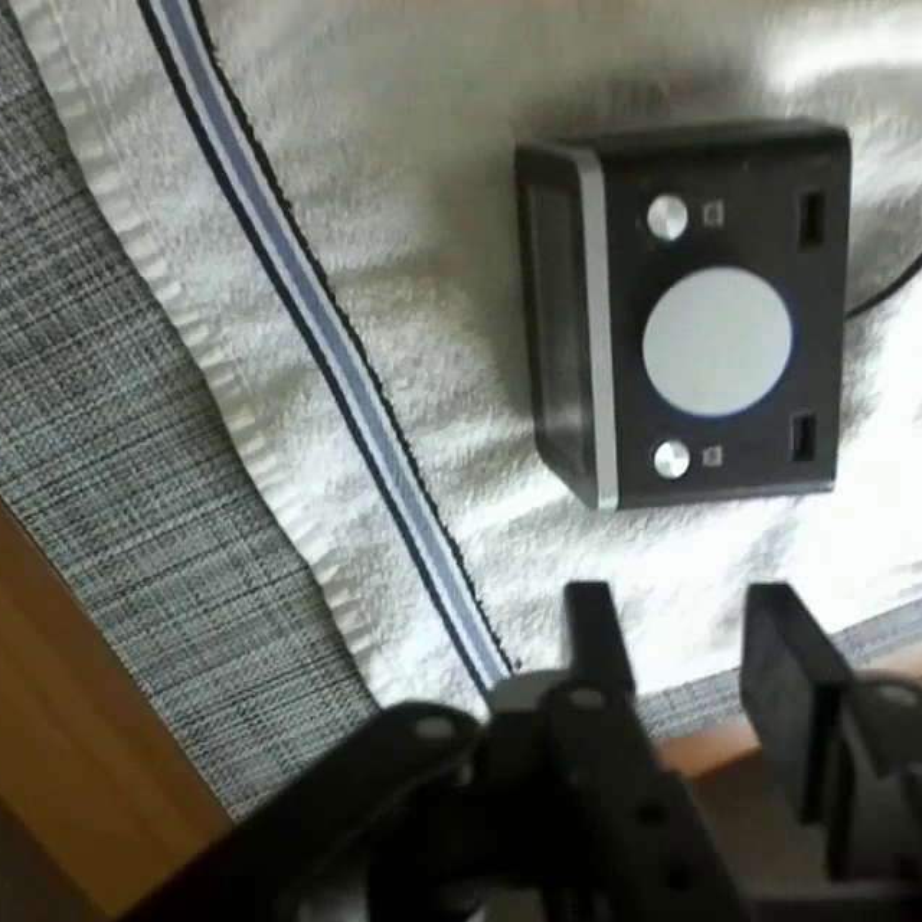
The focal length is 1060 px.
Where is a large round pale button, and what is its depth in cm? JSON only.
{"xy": [718, 343], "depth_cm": 27.7}
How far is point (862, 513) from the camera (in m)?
0.37
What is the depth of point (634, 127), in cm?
31.5
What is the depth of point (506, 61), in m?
0.31
